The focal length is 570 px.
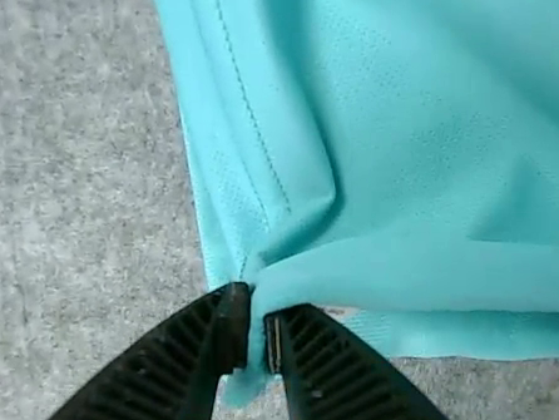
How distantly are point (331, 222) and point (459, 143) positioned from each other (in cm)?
3.8

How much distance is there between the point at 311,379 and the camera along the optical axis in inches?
3.90

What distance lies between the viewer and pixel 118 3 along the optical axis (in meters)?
0.147

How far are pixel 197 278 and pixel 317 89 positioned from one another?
63 millimetres

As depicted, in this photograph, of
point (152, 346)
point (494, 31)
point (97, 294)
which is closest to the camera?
point (152, 346)

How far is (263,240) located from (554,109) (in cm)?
8.0

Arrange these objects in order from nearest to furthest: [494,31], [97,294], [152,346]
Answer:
[152,346]
[494,31]
[97,294]

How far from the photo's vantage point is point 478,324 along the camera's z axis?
154 millimetres

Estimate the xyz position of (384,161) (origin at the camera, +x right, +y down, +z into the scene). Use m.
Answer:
(0.027, -0.013, 0.147)

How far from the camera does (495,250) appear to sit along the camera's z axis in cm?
14.5

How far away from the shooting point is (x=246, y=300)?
126mm

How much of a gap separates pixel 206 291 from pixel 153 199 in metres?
0.030

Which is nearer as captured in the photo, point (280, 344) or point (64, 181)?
point (280, 344)

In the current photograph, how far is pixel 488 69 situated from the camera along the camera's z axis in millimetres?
142

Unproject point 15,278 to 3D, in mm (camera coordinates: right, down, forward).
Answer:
(-76, 20, 165)

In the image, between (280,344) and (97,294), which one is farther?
(97,294)

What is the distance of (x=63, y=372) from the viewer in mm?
171

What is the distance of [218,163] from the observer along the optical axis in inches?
5.71

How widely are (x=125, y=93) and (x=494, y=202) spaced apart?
101 mm

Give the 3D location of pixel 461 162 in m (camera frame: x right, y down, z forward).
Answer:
(0.047, -0.012, 0.147)

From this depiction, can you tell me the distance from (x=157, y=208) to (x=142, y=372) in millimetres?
67

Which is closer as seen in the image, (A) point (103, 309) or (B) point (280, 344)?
(B) point (280, 344)

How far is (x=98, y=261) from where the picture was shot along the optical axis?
162 mm
